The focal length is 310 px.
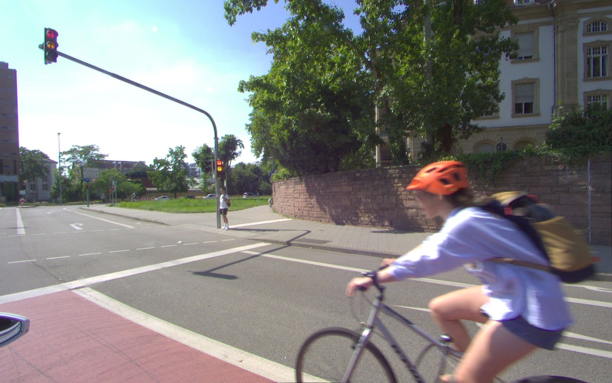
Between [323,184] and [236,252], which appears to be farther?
[323,184]

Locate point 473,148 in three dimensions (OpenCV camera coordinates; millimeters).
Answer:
(14259, -4038, 26736)

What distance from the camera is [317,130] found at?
15.0 m

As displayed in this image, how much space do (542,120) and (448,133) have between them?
15656 mm

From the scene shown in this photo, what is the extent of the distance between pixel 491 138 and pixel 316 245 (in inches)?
932

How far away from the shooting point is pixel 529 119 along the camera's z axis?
2584 cm

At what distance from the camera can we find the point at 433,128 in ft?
34.5

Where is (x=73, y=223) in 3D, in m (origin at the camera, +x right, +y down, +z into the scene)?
(-13.33, 1.44, 17.87)

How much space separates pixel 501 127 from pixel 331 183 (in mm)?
19564

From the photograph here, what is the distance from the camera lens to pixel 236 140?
52.7 m

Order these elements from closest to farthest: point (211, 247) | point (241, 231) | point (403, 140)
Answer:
point (211, 247) → point (403, 140) → point (241, 231)

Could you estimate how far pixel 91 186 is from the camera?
75192mm

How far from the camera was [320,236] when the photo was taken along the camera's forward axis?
36.0ft

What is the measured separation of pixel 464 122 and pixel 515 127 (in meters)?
15.5

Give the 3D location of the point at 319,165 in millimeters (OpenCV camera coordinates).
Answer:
(647, -1506, 15358)

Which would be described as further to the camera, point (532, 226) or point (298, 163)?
point (298, 163)

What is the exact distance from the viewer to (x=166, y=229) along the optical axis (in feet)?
50.0

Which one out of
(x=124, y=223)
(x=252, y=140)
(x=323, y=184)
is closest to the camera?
(x=323, y=184)

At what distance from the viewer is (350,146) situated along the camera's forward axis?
1540 centimetres

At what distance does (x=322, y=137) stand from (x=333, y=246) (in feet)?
19.8

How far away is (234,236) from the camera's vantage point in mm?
12280

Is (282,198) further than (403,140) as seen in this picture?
Yes

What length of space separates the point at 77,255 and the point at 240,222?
9.01m
